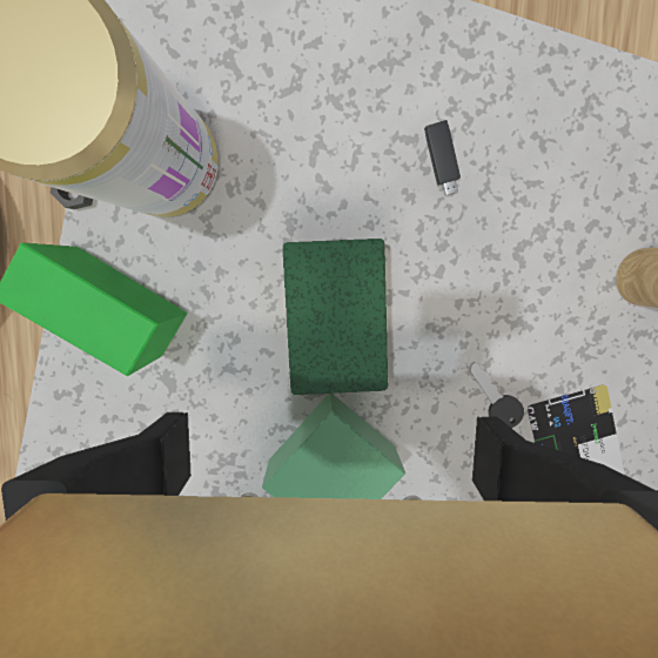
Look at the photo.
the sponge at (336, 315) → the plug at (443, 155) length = 114 millimeters
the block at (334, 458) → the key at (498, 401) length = 116 millimeters
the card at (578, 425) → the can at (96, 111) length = 312 millimeters
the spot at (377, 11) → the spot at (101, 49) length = 177 millimeters
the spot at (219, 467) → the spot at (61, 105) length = 221 millimeters
